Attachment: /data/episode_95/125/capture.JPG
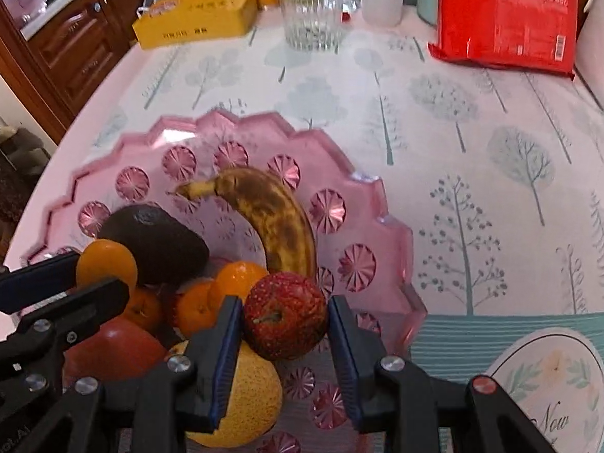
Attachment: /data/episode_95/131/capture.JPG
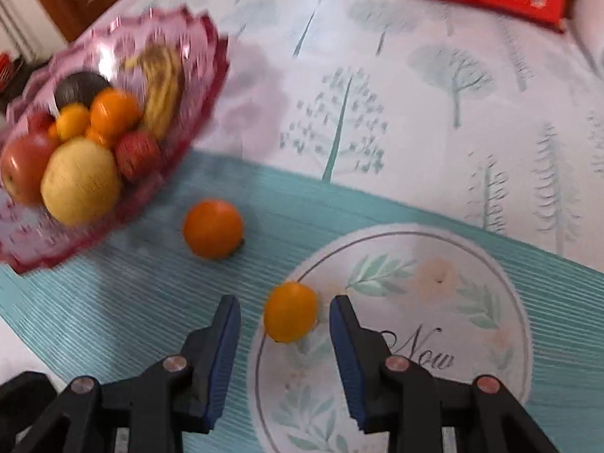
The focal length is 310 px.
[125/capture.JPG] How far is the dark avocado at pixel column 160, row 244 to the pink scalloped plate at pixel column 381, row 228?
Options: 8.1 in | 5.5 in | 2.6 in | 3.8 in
5.5 in
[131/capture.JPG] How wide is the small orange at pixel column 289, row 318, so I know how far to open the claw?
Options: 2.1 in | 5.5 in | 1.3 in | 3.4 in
1.3 in
